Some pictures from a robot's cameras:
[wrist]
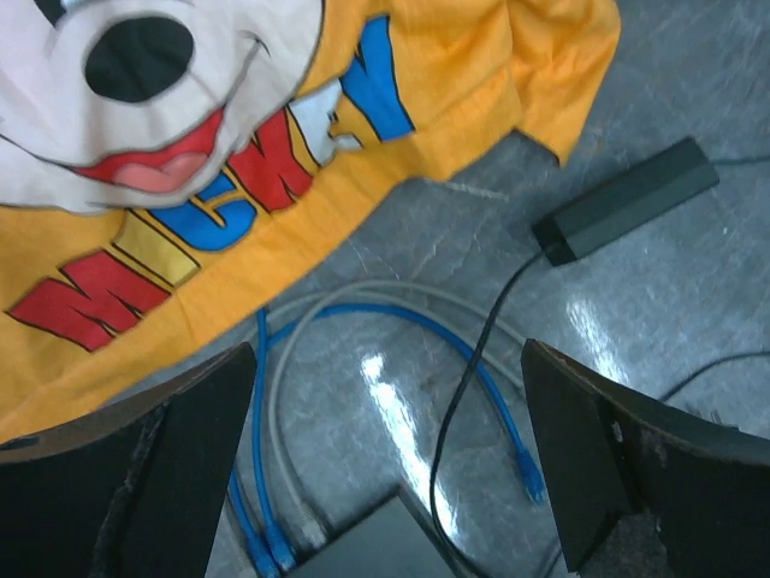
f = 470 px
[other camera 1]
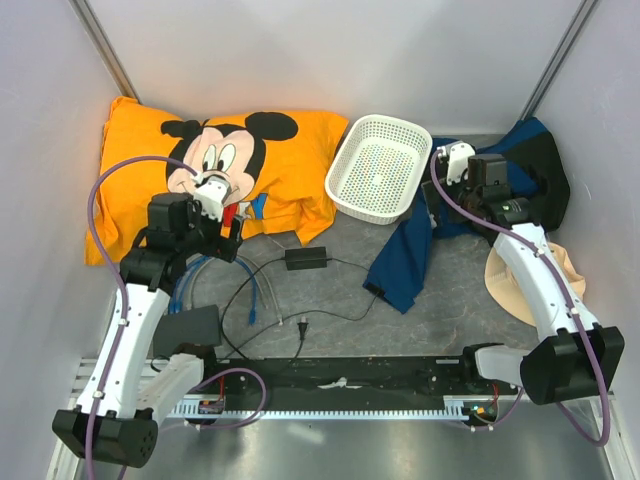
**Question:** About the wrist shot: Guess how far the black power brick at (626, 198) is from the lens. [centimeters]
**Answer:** It's roughly 30.5 cm from the lens.

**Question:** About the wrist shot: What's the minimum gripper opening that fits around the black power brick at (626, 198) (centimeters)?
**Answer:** Looks like 3.7 cm.

